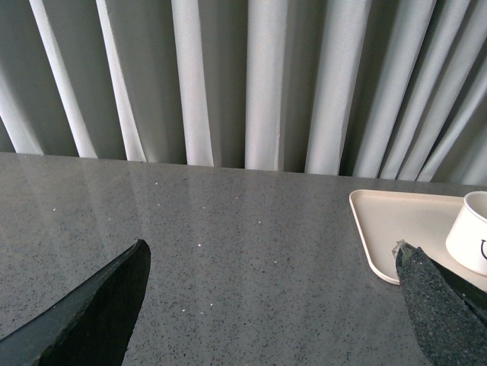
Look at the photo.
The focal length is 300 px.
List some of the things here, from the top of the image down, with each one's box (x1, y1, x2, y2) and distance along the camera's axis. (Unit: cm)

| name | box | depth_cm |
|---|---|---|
| gray curtain | [0, 0, 487, 185] | 53.3 |
| beige tray | [349, 190, 487, 291] | 52.3 |
| white mug | [446, 191, 487, 276] | 40.0 |

